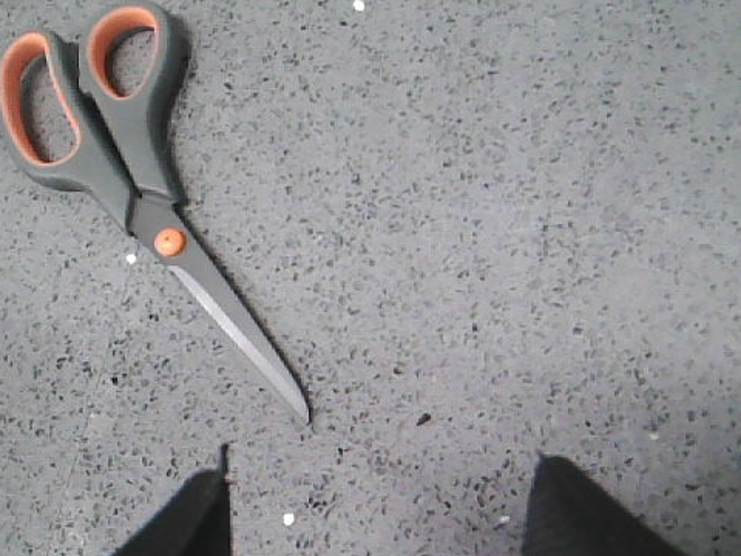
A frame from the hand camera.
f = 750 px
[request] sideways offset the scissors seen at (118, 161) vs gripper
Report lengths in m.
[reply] left: 0.094
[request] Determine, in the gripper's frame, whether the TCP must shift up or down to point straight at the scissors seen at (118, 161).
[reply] up
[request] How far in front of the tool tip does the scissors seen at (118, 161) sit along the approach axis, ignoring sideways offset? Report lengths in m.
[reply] 0.182
